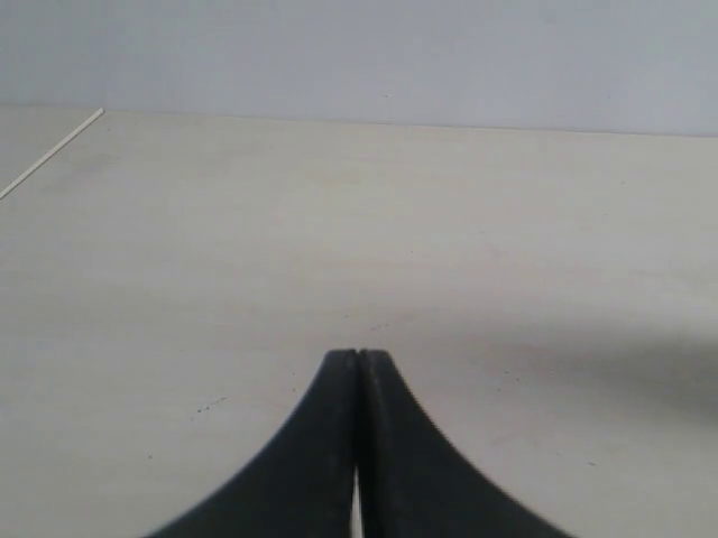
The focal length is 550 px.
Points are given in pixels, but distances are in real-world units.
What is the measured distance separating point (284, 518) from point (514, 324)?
0.34m

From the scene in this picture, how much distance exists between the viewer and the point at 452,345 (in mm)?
359

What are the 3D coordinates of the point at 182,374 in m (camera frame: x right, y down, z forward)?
(-0.106, 0.079, 0.335)

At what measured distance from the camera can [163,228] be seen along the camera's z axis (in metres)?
0.46

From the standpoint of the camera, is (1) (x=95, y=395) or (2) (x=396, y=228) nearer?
(1) (x=95, y=395)

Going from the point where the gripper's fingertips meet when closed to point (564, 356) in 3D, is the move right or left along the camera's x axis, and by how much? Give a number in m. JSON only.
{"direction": "right", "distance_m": 0.130}

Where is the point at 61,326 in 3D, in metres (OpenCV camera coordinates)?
(-0.195, 0.055, 0.367)

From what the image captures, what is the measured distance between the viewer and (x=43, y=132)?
23.96 inches

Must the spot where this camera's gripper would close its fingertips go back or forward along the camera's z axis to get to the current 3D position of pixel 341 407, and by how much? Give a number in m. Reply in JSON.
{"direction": "back", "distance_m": 0.029}

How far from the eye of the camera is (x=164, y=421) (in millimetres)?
309

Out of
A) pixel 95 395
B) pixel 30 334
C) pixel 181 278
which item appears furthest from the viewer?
pixel 181 278

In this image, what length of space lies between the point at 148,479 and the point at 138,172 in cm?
34.0

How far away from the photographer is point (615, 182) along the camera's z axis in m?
0.54

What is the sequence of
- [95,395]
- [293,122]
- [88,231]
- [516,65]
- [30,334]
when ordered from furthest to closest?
[293,122] → [516,65] → [88,231] → [30,334] → [95,395]

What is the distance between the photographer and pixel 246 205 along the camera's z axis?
1.625 ft

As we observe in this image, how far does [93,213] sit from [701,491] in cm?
47.2

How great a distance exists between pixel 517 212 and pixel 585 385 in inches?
7.63

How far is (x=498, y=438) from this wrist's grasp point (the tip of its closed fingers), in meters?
0.21

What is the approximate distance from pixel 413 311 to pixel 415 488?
0.32 meters

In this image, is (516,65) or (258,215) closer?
(258,215)

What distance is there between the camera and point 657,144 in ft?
2.00

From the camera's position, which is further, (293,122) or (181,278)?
(293,122)

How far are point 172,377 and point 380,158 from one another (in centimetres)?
32.5

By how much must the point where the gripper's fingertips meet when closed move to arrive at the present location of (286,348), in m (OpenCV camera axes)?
(-0.047, 0.035, 0.235)

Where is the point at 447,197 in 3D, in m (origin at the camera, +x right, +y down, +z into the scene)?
(0.084, -0.043, 0.512)

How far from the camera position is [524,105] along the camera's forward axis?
2.050ft

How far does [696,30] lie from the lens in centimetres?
56.2
